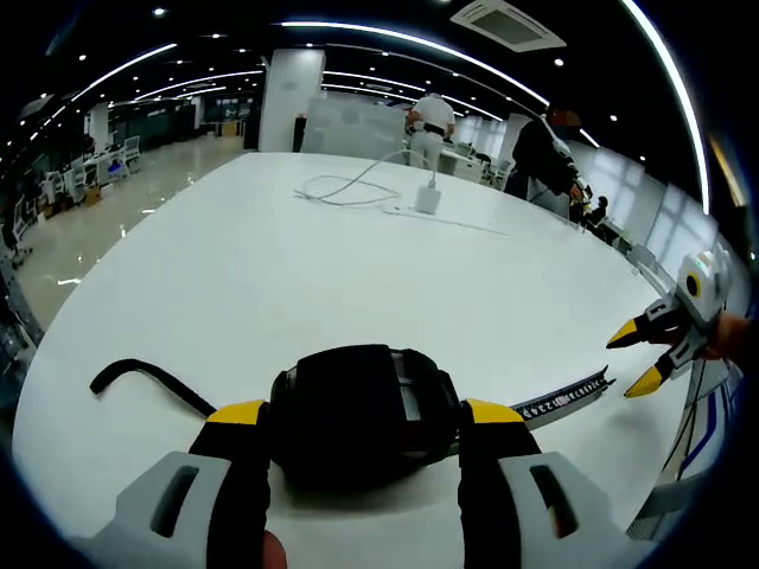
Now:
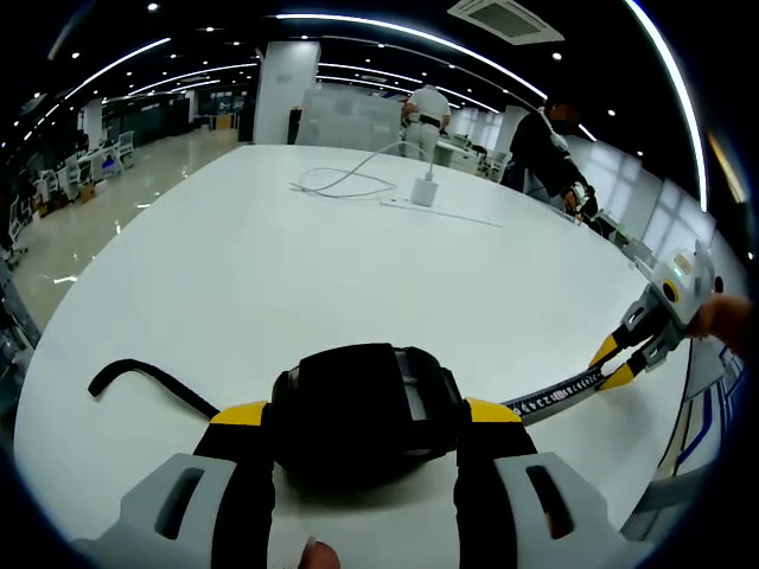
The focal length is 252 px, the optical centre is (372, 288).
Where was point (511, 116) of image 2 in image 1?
[514, 124]
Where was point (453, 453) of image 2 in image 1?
[453, 457]
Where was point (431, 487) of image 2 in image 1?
[429, 492]
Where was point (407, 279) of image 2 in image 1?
[408, 285]
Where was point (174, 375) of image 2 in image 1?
[175, 374]
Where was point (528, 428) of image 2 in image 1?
[531, 431]
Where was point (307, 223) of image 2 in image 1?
[310, 229]
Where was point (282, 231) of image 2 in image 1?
[285, 237]
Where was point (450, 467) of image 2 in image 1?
[449, 471]
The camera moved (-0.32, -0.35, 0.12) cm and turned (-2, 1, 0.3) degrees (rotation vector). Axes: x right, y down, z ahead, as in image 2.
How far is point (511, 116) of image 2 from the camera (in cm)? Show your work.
Same point in image 1: (514, 124)
Lens distortion: too large to triangulate
Depth by eye ≈ 431.8 cm
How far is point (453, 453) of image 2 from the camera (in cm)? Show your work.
Same point in image 1: (453, 457)
Lens distortion: too large to triangulate
Depth by eye ≈ 13.5 cm
